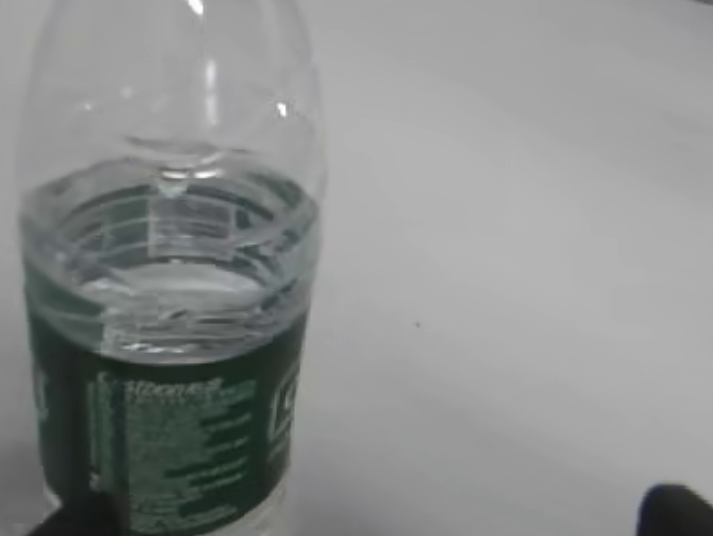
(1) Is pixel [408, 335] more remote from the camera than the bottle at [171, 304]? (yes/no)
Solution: Yes
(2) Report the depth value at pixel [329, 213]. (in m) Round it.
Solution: 0.33 m
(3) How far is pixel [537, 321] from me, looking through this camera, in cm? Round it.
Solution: 30 cm
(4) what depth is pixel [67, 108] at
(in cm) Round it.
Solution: 37 cm
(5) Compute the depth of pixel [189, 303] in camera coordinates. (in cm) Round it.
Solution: 16 cm
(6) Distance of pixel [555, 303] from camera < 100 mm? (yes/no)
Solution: No
